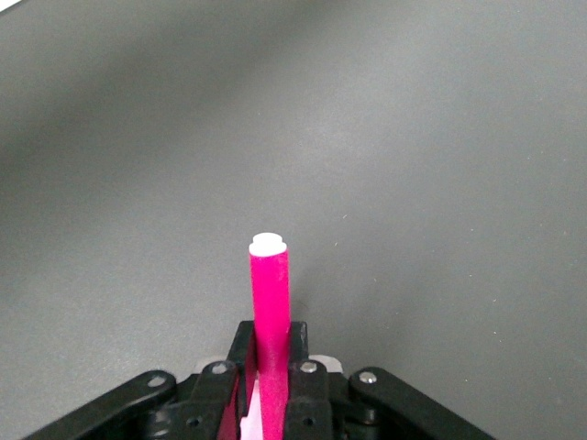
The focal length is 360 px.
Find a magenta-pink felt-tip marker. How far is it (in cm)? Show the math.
Pixel: (268, 249)
Edges: (256, 337), (288, 335)
Size in the image = sqrt((288 - 256)^2 + (337 - 335)^2) = 32 px
Actual size: about 1.3 cm
Depth = focal length * actual size / size in the image = 360 * 1.3 / 32 = 14.6 cm
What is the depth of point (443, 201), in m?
0.333
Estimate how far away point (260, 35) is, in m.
0.365
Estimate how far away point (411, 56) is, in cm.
39.5
